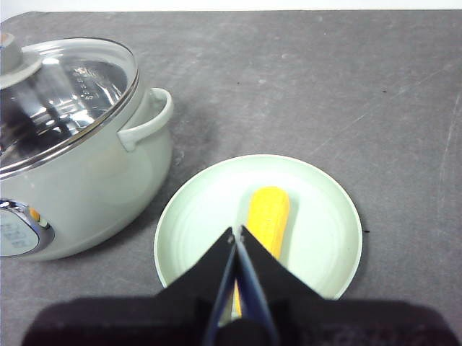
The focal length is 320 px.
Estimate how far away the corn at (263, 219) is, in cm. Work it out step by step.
Physical span ~ 3.7 cm
Endpoints: (247, 216), (285, 224)
Apparent span = sqrt((285 - 247)**2 + (224 - 216)**2) = 39 px
Distance = focal length * physical span / apparent span = 320 * 3.7 / 39 = 30.4 cm
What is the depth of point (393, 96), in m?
0.463
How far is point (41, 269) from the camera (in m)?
0.350
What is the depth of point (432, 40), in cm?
55.0
